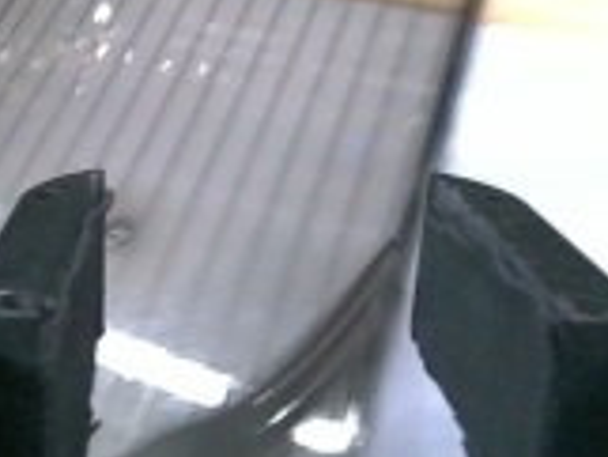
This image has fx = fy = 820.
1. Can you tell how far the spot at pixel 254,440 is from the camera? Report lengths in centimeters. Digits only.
18.7
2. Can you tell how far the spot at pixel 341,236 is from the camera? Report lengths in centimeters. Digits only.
21.4
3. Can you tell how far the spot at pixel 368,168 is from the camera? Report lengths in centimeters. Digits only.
22.6
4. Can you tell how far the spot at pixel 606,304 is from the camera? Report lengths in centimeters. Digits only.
7.5
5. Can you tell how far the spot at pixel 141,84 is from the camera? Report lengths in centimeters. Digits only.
24.1
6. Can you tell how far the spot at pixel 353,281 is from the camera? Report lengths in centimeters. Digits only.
20.6
